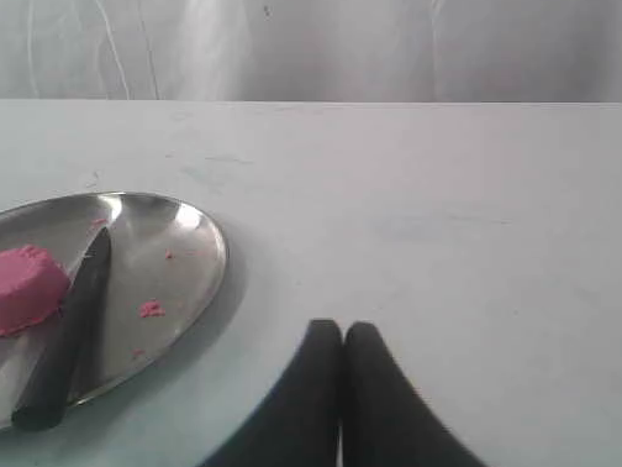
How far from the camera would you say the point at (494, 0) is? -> Approx. 25.6 inches.
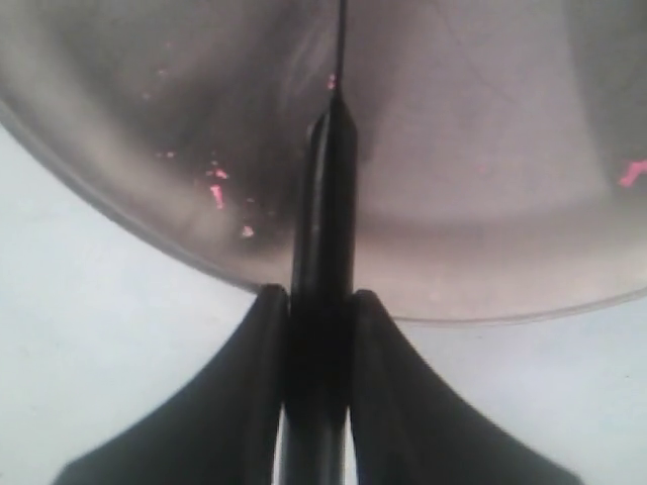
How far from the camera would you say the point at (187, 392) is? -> Approx. 3.0 inches.
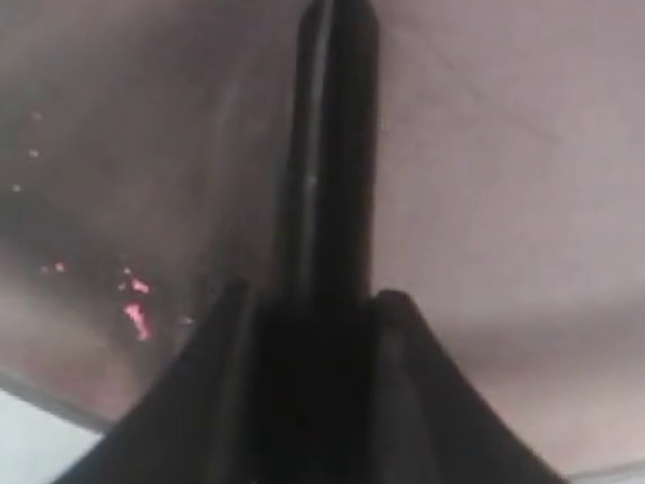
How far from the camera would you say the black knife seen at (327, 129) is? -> Approx. 4.7 inches.
